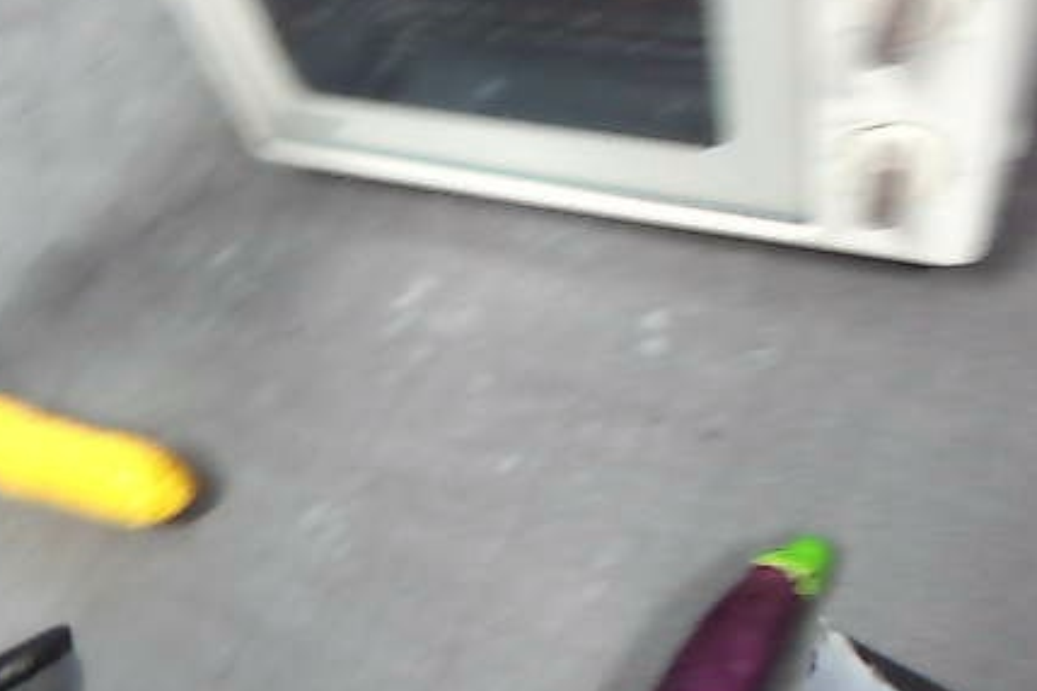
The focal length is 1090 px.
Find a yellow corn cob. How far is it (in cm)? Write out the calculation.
Position in the image: (6, 445)
Endpoints: (57, 506), (83, 423)
Size in pixels = sqrt((83 - 57)^2 + (506 - 423)^2) = 87 px
Physical size: about 4.0 cm
Depth = focal length * physical size / size in pixels = 1090 * 4.0 / 87 = 50.1 cm
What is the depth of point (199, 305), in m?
0.578
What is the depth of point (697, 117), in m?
0.437
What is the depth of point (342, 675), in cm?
43.7
